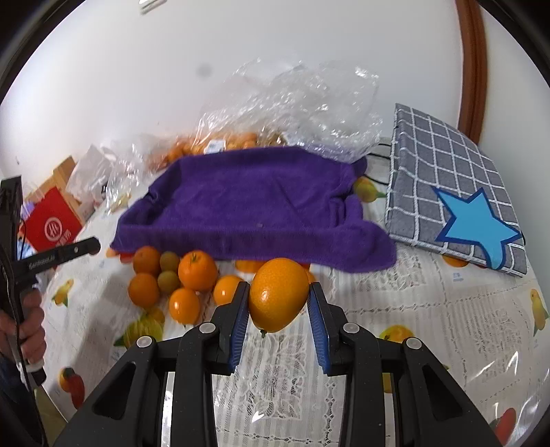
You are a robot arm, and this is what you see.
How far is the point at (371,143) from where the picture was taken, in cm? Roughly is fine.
About 29 centimetres.
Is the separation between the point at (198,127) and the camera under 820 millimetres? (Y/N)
Y.
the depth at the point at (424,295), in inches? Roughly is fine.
About 7 inches.
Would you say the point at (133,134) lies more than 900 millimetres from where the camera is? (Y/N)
N.
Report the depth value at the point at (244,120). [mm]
About 424 millimetres.
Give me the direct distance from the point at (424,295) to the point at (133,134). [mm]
About 827 millimetres.
